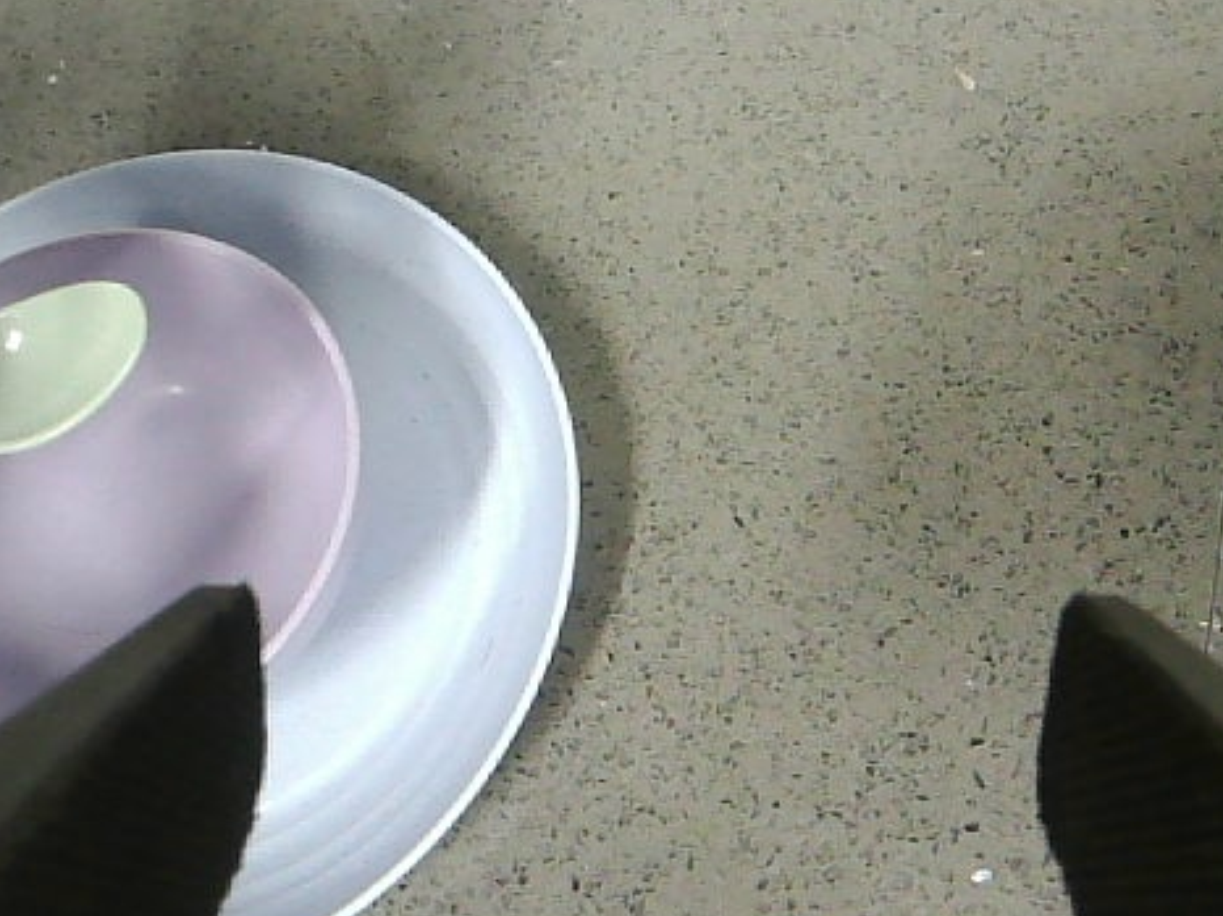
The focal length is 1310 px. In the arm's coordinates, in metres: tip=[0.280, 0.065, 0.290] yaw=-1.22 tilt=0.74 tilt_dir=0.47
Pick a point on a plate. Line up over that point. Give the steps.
Plate: pixel (400, 702)
Where the gripper would land: (737, 789)
Gap right in the image ≈ -0.084 m
Gap up in the image ≈ 0.020 m
Image right, in the arm's axes = (cos(yaw), sin(yaw)) = (cos(-1.22), sin(-1.22)) = (0.344, -0.939)
Image up, in the arm's axes = (-sin(yaw), cos(yaw)) = (0.939, 0.344)
Move = gap right * image right + gap up * image up = -0.084 * (0.344, -0.939) + 0.020 * (0.939, 0.344) = (-0.010, 0.086) m
New position = tip + move = (0.280, 0.065) + (-0.010, 0.086) = (0.270, 0.151) m
Distance to move = sqrt((-0.010)^2 + 0.086^2) = 0.087 m
Lined up to begin with (within 0.02 m)? 0.087 >= 0.02, so no
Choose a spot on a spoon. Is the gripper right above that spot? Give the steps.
Spoon: pixel (32, 368)
Where the gripper would land: (737, 789)
Gap right in the image ≈ -0.150 m
Gap up in the image ≈ 0.082 m
Image right, in the arm's axes = (cos(yaw), sin(yaw)) = (cos(-1.22), sin(-1.22)) = (0.344, -0.939)
Image up, in the arm's axes = (-sin(yaw), cos(yaw)) = (0.939, 0.344)
Move = gap right * image right + gap up * image up = -0.150 * (0.344, -0.939) + 0.082 * (0.939, 0.344) = (0.025, 0.169) m
New position = tip + move = (0.280, 0.065) + (0.025, 0.169) = (0.305, 0.234) m
Distance to move = sqrt(0.025^2 + 0.169^2) = 0.171 m
Lined up (within 0.02 m)? 0.171 >= 0.02, so no
